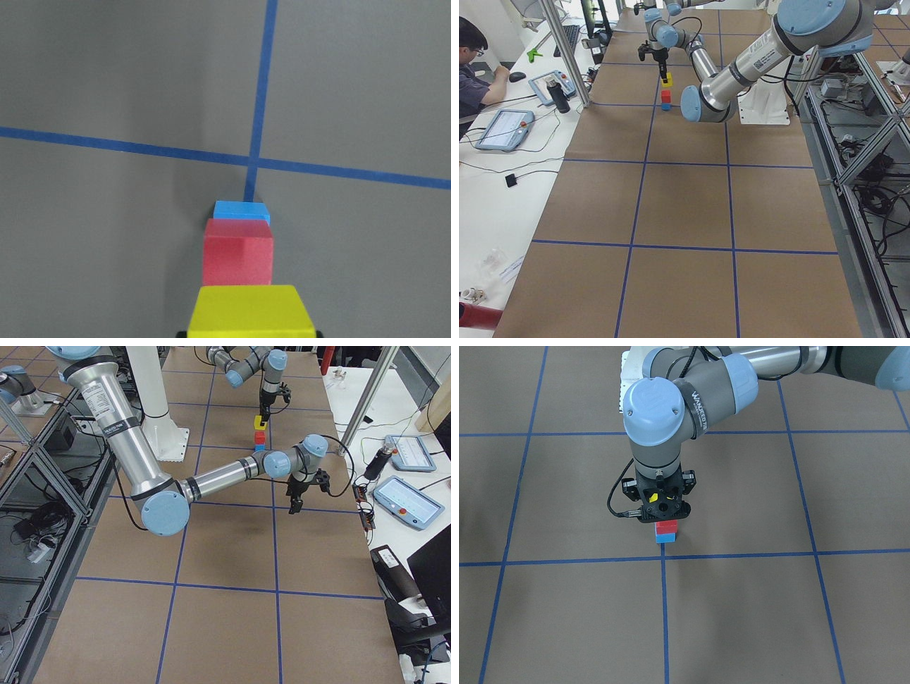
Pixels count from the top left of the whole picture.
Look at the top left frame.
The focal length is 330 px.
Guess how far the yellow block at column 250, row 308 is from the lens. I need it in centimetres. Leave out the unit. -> 15.5
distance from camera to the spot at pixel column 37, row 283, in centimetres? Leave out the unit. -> 34.8
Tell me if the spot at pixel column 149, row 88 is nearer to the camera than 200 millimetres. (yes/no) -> No
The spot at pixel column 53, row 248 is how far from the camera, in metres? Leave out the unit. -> 0.343
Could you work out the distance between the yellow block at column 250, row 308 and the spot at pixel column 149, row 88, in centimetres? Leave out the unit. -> 23.7
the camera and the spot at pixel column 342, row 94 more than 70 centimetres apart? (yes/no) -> No
